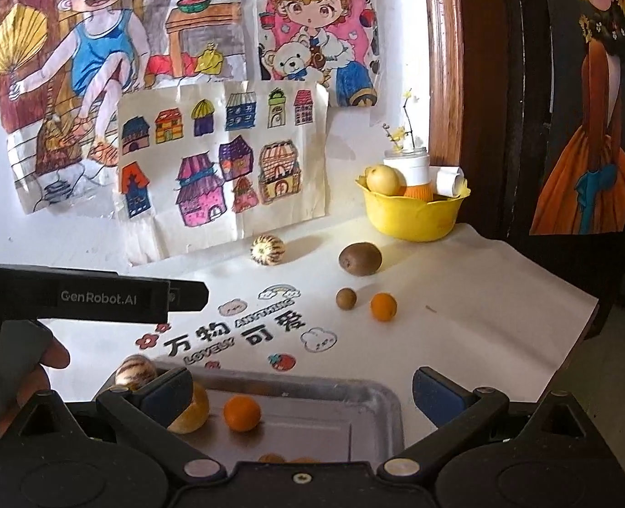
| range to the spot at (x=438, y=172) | 599 millimeters |
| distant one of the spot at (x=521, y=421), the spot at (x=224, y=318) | the spot at (x=224, y=318) |
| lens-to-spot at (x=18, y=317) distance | 99 millimeters |
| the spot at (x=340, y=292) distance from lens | 442 millimeters |
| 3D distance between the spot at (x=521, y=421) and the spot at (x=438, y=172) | 591 millimeters |
